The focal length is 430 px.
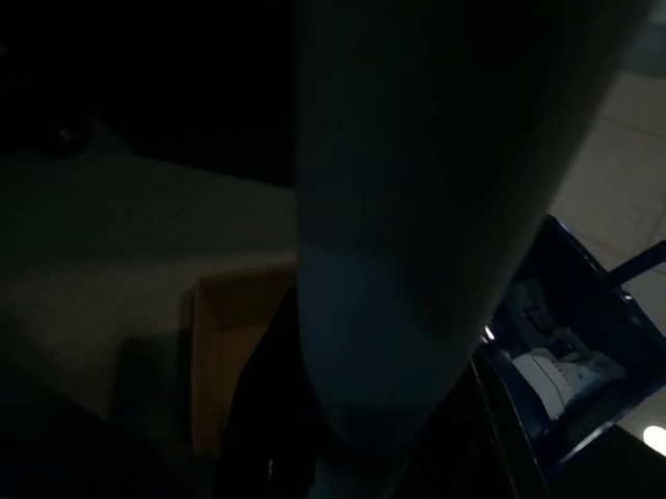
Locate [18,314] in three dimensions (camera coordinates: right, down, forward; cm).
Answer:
(-67.5, 14.3, 90.1)

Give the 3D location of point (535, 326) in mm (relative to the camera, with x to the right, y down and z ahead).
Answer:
(349, 137, 729)

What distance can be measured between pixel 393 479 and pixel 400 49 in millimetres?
70

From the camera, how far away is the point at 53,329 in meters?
0.887

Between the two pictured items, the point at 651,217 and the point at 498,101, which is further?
the point at 651,217

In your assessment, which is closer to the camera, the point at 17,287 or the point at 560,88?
the point at 560,88

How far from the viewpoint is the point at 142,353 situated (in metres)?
0.861

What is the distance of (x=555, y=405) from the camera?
0.651 meters

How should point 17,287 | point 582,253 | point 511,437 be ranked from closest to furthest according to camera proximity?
1. point 511,437
2. point 582,253
3. point 17,287

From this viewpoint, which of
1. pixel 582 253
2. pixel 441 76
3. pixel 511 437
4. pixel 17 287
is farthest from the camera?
pixel 17 287

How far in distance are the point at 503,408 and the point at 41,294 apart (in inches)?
43.13

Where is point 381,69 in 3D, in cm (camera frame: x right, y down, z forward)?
(0.5, -1.8, 4.3)

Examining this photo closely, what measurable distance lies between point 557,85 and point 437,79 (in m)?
0.014

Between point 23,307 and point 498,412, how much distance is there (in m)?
1.100

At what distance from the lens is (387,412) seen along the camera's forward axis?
0.204ft

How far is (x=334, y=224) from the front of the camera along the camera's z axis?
2.10 inches

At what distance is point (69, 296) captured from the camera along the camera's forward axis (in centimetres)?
92.8

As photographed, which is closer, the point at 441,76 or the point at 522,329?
the point at 441,76

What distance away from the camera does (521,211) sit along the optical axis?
0.050 metres

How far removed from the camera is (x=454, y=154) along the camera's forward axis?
46 mm

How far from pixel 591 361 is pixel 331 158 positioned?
2.511ft

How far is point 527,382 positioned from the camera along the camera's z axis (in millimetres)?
689
